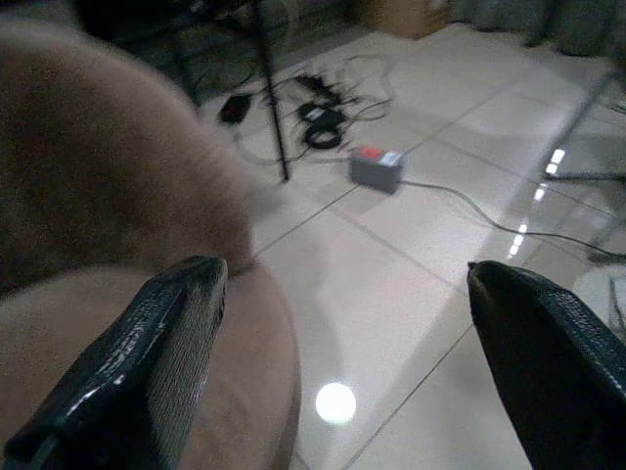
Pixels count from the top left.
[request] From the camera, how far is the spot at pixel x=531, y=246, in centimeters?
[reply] 102.9 cm
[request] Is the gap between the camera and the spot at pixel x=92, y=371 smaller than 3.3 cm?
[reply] No
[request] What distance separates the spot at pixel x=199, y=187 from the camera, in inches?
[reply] 18.5 in
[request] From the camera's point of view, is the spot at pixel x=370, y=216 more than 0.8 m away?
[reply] Yes
